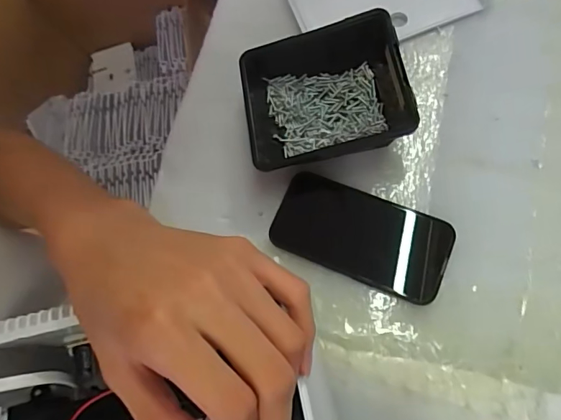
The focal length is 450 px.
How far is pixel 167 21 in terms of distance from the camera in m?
1.180

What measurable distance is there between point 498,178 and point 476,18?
17.5 cm

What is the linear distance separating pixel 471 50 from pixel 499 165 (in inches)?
4.92

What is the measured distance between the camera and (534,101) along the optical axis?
15.71 inches

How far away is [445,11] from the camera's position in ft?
1.464

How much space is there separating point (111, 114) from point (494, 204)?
101.1 cm

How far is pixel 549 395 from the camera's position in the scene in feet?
1.078

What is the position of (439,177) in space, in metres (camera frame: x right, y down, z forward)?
(0.146, -0.030, 0.404)

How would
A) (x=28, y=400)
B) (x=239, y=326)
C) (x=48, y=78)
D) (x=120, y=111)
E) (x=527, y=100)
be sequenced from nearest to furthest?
(x=239, y=326), (x=28, y=400), (x=527, y=100), (x=120, y=111), (x=48, y=78)

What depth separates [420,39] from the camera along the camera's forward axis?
0.444 m

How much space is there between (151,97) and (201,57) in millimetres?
714

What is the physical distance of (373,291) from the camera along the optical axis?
0.377m

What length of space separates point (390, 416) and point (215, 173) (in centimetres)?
26.3

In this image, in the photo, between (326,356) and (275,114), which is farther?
(275,114)

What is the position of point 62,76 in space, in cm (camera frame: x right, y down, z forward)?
(-64.6, -40.2, 136.2)

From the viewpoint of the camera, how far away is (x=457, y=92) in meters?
0.424

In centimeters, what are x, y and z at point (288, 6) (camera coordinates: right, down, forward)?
(0.9, -21.5, 46.1)

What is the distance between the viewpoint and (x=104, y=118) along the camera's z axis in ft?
3.786

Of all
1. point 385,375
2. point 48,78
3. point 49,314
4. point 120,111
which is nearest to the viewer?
point 49,314

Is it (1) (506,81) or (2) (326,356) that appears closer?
(2) (326,356)

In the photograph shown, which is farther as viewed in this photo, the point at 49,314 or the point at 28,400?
the point at 28,400

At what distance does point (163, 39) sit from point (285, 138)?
0.914 m

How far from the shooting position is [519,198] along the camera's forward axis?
383 mm
